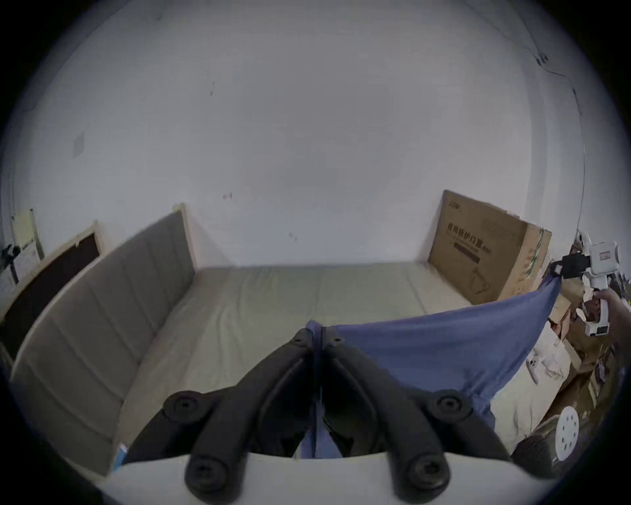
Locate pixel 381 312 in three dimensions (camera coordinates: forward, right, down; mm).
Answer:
(723, 273, 246)

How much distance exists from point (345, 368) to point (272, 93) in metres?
1.008

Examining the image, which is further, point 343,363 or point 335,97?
point 335,97

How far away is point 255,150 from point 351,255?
759 millimetres

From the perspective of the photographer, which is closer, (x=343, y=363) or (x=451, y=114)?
(x=343, y=363)

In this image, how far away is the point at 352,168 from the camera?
2.814ft

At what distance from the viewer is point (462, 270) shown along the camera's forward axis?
33.32 inches

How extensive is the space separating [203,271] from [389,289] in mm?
1015

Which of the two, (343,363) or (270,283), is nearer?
(343,363)

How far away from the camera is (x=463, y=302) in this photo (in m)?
0.749

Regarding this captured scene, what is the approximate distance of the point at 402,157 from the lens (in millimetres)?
848

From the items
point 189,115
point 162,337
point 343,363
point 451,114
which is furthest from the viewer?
point 451,114

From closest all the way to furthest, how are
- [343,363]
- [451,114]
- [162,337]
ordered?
[343,363] < [162,337] < [451,114]

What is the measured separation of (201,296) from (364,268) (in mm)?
869

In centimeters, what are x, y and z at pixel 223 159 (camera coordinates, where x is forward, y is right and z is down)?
(76.7, -45.0, -45.5)

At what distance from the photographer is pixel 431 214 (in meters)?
1.009

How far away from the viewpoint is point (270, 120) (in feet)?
2.345

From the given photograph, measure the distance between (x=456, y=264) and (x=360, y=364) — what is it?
3.809 ft

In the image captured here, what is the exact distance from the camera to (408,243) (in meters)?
1.078

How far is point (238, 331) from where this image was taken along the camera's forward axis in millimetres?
606

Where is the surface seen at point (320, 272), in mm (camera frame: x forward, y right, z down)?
(993, 24, 102)

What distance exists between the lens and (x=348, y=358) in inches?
2.97

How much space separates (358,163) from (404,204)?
0.358 metres
